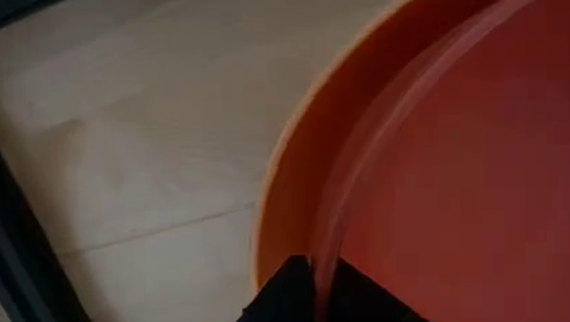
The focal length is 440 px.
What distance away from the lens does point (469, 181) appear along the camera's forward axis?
12.0 centimetres

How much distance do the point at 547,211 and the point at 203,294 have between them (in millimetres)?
134

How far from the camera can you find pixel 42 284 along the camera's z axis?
0.611 feet

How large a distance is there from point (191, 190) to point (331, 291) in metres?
0.105

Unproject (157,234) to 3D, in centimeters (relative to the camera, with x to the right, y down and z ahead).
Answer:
(-5.4, 3.1, 18.1)

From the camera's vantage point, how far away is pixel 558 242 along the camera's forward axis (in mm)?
129

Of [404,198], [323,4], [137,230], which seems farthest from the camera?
[137,230]

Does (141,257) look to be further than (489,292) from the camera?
Yes

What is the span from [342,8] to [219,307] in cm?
13.1

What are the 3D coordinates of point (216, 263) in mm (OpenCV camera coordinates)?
(-29, 44, 183)

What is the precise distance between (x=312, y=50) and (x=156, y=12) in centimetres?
5.8

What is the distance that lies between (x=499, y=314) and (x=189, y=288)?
0.396 feet

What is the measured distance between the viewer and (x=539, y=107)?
0.375 feet

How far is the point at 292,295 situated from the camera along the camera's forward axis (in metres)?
0.077

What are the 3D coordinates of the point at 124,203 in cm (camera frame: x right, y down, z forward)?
(-6.7, 1.8, 17.8)

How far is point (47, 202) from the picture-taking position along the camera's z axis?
0.180m

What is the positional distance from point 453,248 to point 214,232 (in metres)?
0.095

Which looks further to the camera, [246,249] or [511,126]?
[246,249]

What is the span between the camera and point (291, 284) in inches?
3.24

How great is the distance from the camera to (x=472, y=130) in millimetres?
113

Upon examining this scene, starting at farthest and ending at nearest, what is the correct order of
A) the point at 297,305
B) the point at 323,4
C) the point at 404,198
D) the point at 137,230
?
1. the point at 137,230
2. the point at 323,4
3. the point at 404,198
4. the point at 297,305

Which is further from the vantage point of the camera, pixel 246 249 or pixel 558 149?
pixel 246 249

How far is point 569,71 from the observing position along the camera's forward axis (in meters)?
0.109
